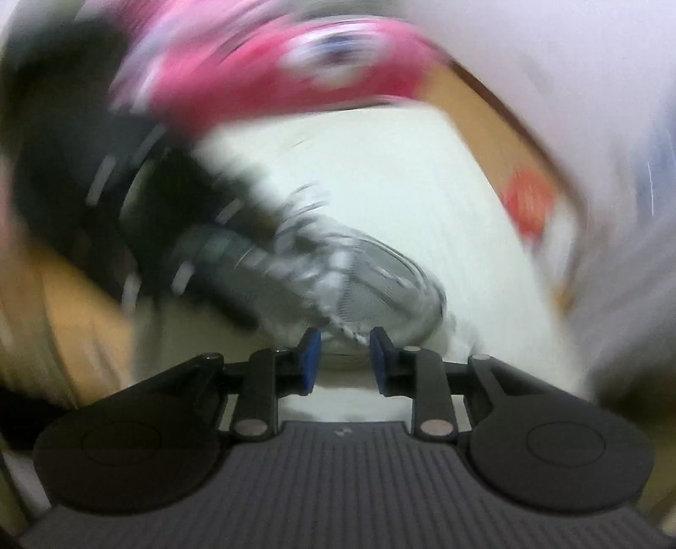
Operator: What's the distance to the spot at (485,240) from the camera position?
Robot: Relative to the camera, the spot at (485,240) sits at a depth of 30.3 centimetres.
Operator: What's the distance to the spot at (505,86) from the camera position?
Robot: Relative to the camera, the spot at (505,86) sits at a depth of 124.0 centimetres.
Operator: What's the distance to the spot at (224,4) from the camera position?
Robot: Relative to the camera, the spot at (224,4) sits at a depth of 71.6 centimetres.
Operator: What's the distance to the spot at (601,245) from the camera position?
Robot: Relative to the camera, the spot at (601,245) sits at a depth of 73.5 centimetres.
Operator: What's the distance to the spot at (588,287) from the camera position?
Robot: Relative to the camera, the spot at (588,287) sits at a depth of 73.4 centimetres.
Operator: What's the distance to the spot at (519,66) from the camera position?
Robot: Relative to the camera, the spot at (519,66) sits at a depth of 108.7 centimetres.
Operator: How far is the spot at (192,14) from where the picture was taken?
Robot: In this image, the depth of the spot at (192,14) is roughly 67.3 centimetres.
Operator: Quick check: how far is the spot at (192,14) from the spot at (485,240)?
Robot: Straight-line distance, the spot at (192,14) to the spot at (485,240): 103.5 centimetres.
